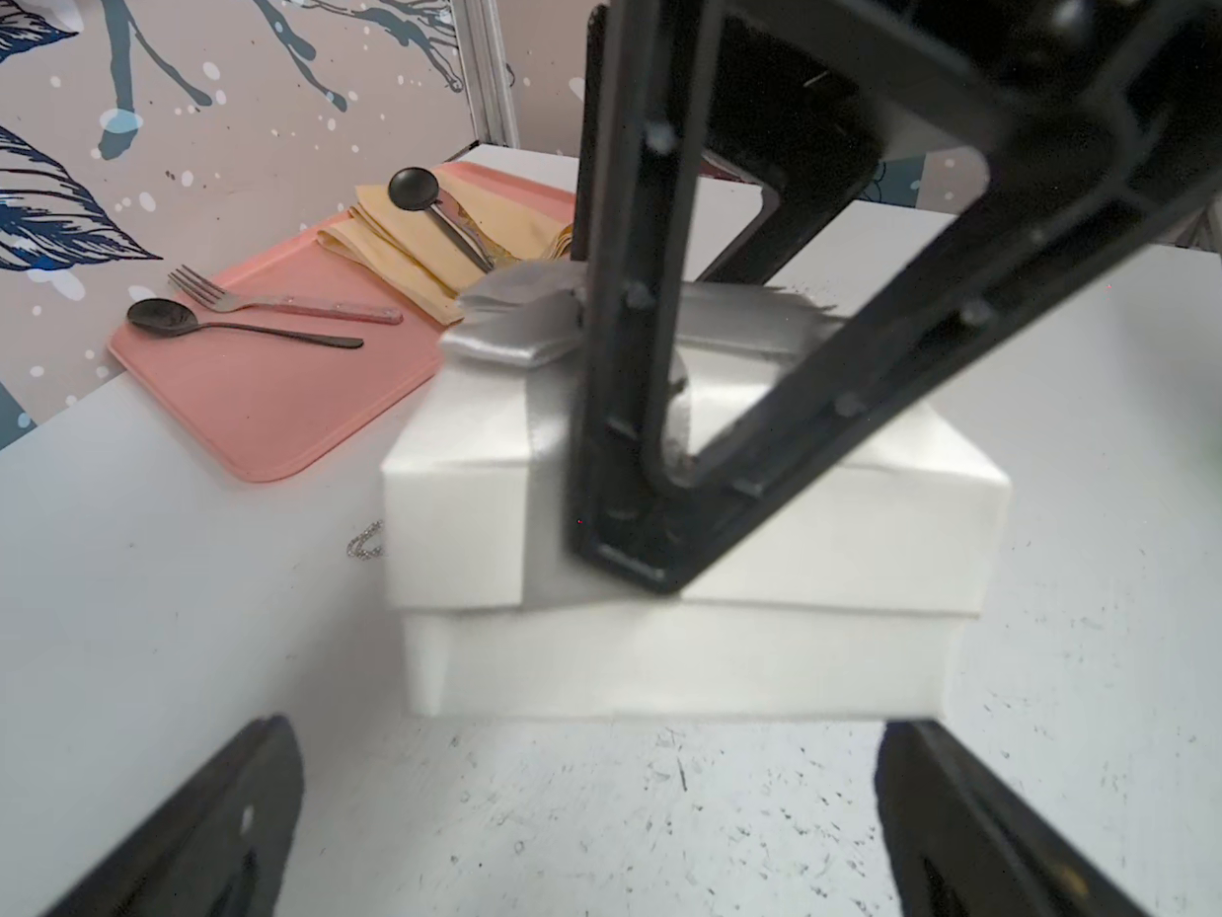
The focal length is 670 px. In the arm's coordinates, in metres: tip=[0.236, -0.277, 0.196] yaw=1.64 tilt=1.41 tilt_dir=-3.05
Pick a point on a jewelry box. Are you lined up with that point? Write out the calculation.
Jewelry box: pixel (464, 524)
Going straight down, the gripper lands at: (587, 742)
Gap right in the image ~ -0.009 m
Gap up in the image ~ 0.005 m
Image right, in the arm's axes = (cos(yaw), sin(yaw)) = (cos(1.64), sin(1.64)) = (-0.069, 0.998)
Image up, in the arm's axes = (-sin(yaw), cos(yaw)) = (-0.998, -0.069)
Move = gap right * image right + gap up * image up = -0.009 * (-0.069, 0.998) + 0.005 * (-0.998, -0.069) = (-0.004, -0.009) m
Goal = tip + move = (0.236, -0.277) + (-0.004, -0.009) = (0.232, -0.286) m
Length of the move = sqrt((-0.004)**2 + (-0.009)**2) = 0.010 m
Lined up (within 0.02 m)? 0.010 < 0.02, so yes
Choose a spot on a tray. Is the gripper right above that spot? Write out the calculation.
Tray: pixel (276, 391)
Going straight down, the gripper lands at: (587, 742)
Gap right in the image ~ -0.243 m
Gap up in the image ~ 0.329 m
Image right, in the arm's axes = (cos(yaw), sin(yaw)) = (cos(1.64), sin(1.64)) = (-0.069, 0.998)
Image up, in the arm's axes = (-sin(yaw), cos(yaw)) = (-0.998, -0.069)
Move = gap right * image right + gap up * image up = -0.243 * (-0.069, 0.998) + 0.329 * (-0.998, -0.069) = (-0.312, -0.265) m
Goal = tip + move = (0.236, -0.277) + (-0.312, -0.265) = (-0.076, -0.542) m
Length of the move = sqrt((-0.312)**2 + (-0.265)**2) = 0.409 m
Lined up (within 0.02 m)? 0.409 >= 0.02, so no
